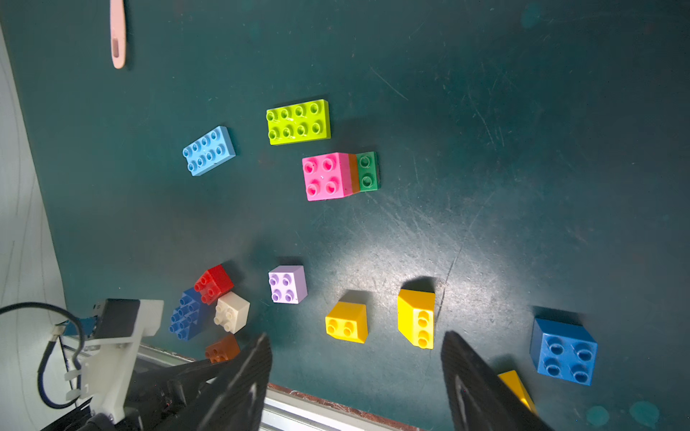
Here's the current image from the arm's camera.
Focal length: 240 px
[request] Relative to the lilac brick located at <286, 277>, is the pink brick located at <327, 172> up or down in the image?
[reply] Up.
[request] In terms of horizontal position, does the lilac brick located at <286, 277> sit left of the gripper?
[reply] Yes.
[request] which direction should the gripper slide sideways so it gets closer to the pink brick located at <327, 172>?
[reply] Left.
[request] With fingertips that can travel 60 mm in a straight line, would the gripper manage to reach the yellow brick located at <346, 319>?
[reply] No.
